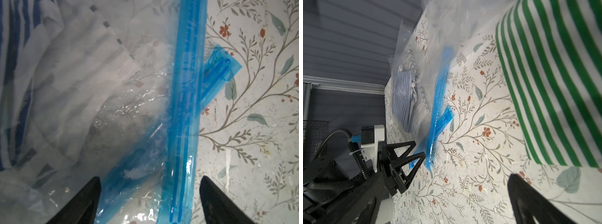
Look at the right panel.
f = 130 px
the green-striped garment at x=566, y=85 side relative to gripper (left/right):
Right.
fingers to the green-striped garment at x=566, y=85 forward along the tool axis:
4 centimeters.
